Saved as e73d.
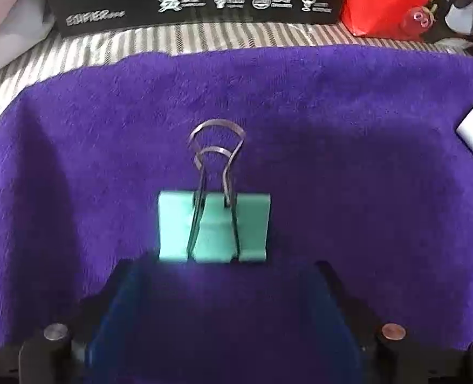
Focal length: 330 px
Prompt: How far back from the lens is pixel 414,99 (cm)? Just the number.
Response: 17.7

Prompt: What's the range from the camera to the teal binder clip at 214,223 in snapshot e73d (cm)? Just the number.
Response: 12.3

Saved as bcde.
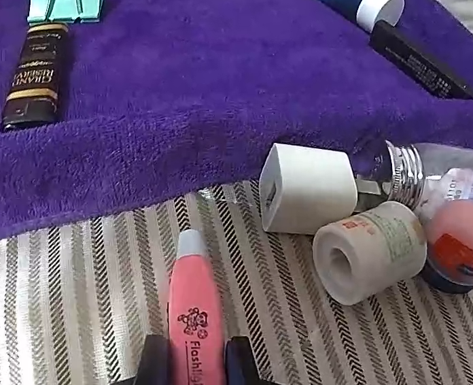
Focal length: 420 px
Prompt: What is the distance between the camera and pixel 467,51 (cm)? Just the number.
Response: 24.2

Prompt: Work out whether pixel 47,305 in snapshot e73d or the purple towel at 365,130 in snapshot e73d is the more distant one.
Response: purple towel at 365,130 in snapshot e73d

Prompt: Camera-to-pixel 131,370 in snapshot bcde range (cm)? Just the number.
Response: 11.7

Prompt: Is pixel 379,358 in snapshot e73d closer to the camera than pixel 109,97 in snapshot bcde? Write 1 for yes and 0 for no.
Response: 1

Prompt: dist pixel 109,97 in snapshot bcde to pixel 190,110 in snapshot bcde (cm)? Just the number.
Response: 6.4

